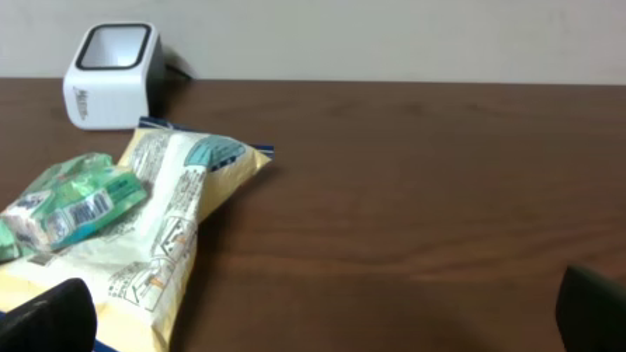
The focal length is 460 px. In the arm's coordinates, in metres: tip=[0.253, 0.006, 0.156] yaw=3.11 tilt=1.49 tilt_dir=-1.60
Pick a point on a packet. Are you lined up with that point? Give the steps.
Packet: at (190, 166)
Where the gripper would land if lowered straight down: below the image
Gap right in the image: about -0.092 m
Gap up in the image: about 0.212 m
Image right, in the arm's axes = (cos(yaw), sin(yaw)) = (cos(3.11), sin(3.11)) = (-1.000, 0.032)
Image up, in the arm's axes = (-sin(yaw), cos(yaw)) = (-0.032, -1.000)
Move = gap right * image right + gap up * image up = -0.092 * (-1.000, 0.032) + 0.212 * (-0.032, -1.000) = (0.085, -0.215) m
New position = tip + move = (0.253, 0.006) + (0.085, -0.215) = (0.338, -0.209) m
Distance to move = sqrt(0.085^2 + (-0.215)^2) = 0.231 m
Lined up (within 0.02 m)? 0.231 >= 0.02, so no
